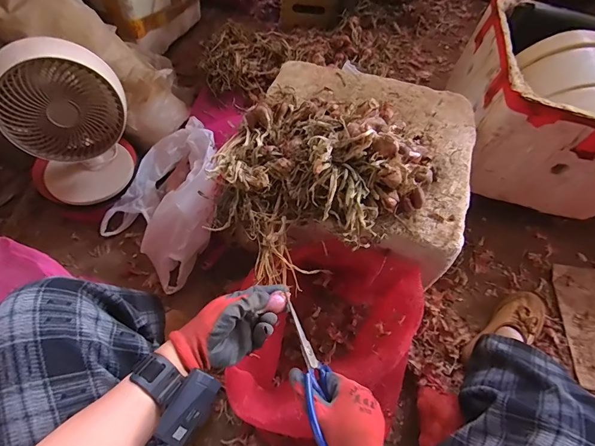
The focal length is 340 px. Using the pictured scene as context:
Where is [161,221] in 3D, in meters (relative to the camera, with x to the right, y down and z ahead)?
(-0.312, -0.003, 0.782)

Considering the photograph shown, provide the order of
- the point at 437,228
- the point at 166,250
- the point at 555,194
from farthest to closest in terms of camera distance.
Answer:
1. the point at 555,194
2. the point at 166,250
3. the point at 437,228

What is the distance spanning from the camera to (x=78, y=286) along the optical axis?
422 millimetres

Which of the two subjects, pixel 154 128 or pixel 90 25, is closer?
pixel 90 25

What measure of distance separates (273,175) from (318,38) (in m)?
0.81

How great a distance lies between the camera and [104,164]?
3.038 feet

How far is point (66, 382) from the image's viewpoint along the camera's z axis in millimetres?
356

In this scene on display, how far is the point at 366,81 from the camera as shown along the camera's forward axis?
0.79 meters

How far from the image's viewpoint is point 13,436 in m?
0.33

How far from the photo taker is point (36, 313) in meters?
0.37

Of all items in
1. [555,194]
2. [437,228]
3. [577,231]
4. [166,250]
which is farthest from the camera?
[577,231]

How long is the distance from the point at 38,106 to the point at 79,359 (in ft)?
1.91

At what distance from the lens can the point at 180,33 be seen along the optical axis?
1329mm

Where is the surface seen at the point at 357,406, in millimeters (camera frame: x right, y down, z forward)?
(69, 212, 393)

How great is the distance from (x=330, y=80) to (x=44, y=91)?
599 mm

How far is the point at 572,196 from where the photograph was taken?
35.32 inches

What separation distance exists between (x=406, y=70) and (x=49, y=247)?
1.31m

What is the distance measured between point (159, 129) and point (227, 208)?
0.56m

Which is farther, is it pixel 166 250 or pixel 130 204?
pixel 130 204

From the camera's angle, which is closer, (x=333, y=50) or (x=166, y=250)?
(x=166, y=250)

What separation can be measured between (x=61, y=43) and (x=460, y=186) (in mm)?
811

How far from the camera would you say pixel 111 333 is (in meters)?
0.41

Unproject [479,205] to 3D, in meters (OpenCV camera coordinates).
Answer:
(0.552, -0.052, 1.035)
